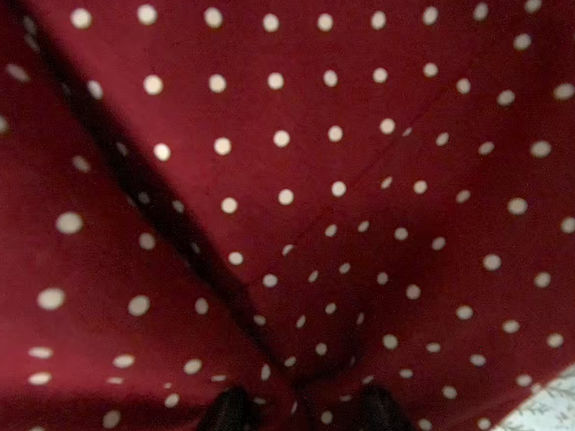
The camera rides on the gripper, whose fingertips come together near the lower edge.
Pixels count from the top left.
To aim the arm at the cloth at (451,147), jog it 1.5 inches right and 2.5 inches up.
The fingertips would come level with the cloth at (451,147) after a forward move of 1.1 inches.
